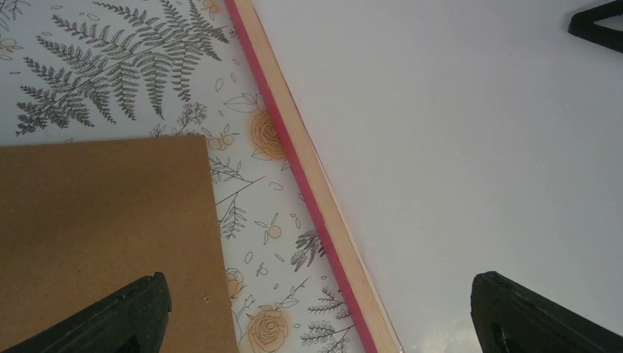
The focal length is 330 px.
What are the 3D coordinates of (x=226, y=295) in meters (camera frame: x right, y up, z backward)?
(-0.055, -0.077, -0.210)

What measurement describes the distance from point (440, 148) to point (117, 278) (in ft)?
0.932

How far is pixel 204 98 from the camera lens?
9.64 inches

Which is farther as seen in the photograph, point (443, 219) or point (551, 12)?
point (551, 12)

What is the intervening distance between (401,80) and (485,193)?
0.456 ft

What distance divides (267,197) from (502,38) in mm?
370

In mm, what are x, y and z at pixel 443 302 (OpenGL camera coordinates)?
(109, -104, -267)

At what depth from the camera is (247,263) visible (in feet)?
0.729

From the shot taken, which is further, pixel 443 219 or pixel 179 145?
pixel 443 219

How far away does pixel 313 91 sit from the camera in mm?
280

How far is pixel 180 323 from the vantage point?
0.645ft

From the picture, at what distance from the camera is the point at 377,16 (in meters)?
0.335

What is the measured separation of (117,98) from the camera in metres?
0.223

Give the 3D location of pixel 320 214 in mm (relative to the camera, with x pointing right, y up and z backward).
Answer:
(7, -28, -235)

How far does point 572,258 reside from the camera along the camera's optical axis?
0.334 m

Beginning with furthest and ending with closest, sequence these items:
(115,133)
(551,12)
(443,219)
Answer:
(551,12) → (443,219) → (115,133)

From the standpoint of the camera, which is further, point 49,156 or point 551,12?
point 551,12

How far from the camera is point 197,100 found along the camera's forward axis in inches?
9.54

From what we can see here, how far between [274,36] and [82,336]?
10.60 inches

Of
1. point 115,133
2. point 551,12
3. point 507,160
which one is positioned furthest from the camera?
point 551,12

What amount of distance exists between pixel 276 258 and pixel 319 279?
36 mm

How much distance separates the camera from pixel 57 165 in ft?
0.649

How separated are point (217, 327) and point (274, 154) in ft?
0.414
